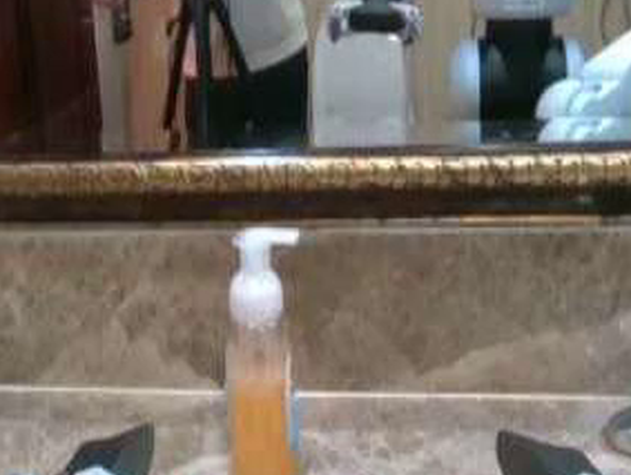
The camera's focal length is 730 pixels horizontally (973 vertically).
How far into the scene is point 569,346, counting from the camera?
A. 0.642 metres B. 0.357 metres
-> A.
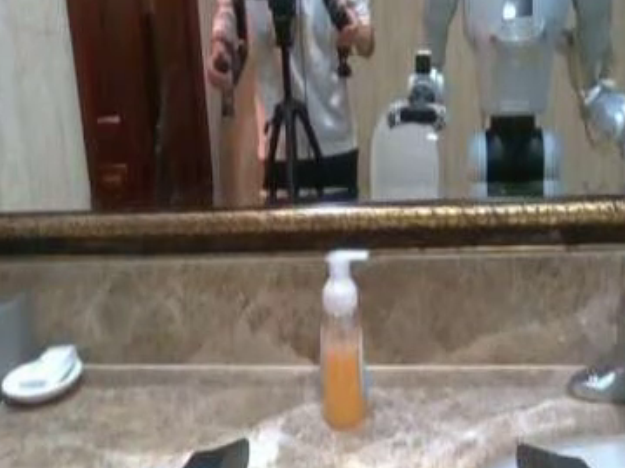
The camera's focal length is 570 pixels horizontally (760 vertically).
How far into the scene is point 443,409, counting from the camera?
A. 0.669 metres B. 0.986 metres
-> A.
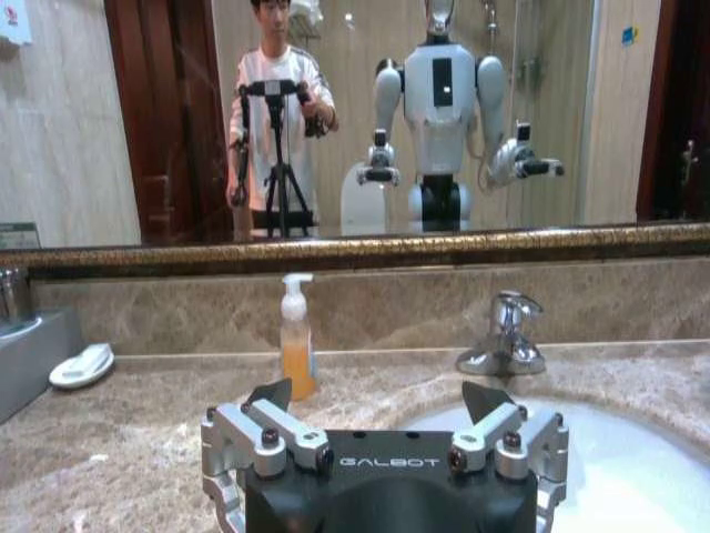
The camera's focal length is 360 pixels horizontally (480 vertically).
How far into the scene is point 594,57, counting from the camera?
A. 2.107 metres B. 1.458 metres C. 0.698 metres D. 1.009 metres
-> A.
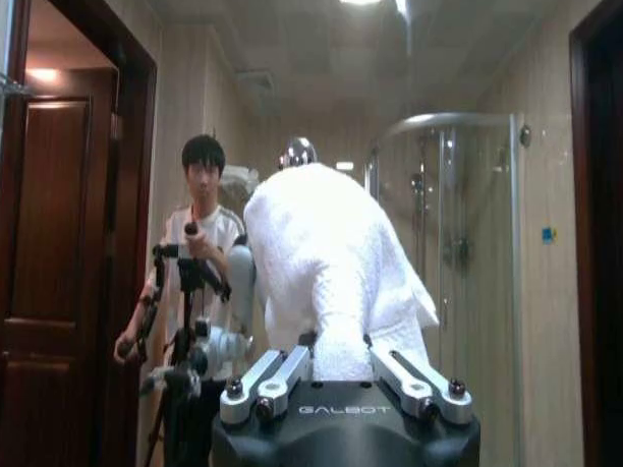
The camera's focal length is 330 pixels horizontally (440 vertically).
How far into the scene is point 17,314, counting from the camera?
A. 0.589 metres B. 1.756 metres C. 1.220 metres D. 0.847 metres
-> B.
